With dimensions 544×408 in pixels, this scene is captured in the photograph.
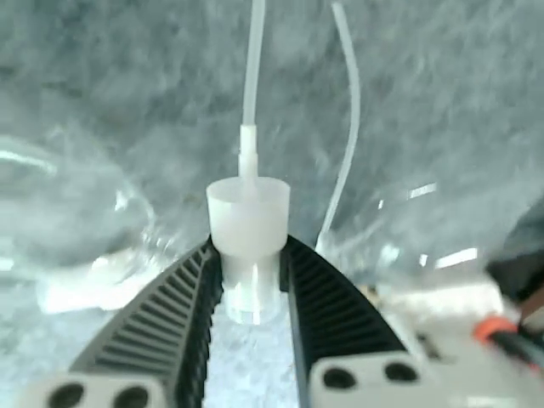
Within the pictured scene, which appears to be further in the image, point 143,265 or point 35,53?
point 143,265

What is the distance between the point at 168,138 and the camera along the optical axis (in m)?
0.136

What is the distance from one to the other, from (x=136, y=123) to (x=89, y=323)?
4.35 inches

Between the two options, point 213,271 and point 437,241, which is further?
point 437,241

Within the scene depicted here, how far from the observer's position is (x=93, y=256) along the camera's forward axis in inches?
6.41

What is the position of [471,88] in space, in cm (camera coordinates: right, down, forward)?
(7.2, -4.2, 13.9)

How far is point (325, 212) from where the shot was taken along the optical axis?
164 millimetres

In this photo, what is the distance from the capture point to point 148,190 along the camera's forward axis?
148 millimetres

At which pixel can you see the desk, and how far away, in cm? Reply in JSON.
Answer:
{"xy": [127, 76], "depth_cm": 12.3}

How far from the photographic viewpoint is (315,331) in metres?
0.089

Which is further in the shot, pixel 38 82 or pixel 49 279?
pixel 49 279

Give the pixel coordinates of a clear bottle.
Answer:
(67, 221)

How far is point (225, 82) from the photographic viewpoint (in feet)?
0.419

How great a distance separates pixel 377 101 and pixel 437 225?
0.233ft

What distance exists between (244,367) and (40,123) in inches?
6.63

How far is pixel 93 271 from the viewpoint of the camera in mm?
168

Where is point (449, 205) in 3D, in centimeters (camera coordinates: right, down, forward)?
(7.8, -0.1, 17.0)

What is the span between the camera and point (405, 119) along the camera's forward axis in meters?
0.143
